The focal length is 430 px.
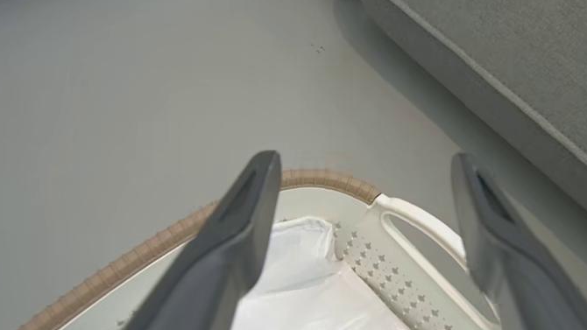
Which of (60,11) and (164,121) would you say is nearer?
(164,121)

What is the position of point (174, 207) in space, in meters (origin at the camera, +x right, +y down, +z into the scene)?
(-0.107, 0.039, 0.414)

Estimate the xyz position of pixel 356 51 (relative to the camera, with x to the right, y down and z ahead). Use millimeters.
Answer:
(81, -147, 537)

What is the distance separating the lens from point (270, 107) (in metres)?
0.48

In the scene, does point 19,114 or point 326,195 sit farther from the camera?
point 19,114

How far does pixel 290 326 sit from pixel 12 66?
399mm

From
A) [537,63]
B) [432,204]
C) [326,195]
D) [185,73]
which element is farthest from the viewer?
[185,73]

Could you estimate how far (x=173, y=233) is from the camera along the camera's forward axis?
0.24 metres

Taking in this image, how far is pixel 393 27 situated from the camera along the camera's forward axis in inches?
18.09

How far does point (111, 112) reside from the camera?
1.510ft

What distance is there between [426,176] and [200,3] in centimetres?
35.7

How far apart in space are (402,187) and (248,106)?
0.19 m

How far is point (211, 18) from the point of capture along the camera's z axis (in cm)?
54.3

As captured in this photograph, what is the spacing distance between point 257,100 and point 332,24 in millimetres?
164

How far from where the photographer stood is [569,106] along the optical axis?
327mm

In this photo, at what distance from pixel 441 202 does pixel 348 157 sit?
0.11 meters

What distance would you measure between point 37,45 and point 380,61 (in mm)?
393

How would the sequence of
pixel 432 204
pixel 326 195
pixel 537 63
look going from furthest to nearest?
pixel 432 204 > pixel 537 63 > pixel 326 195

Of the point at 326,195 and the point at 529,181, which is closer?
the point at 326,195

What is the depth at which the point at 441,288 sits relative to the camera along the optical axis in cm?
26.2

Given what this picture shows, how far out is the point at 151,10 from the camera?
0.54m

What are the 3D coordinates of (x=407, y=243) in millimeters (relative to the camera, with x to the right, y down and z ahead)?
(73, 50, 267)

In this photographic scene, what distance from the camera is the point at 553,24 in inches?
11.87
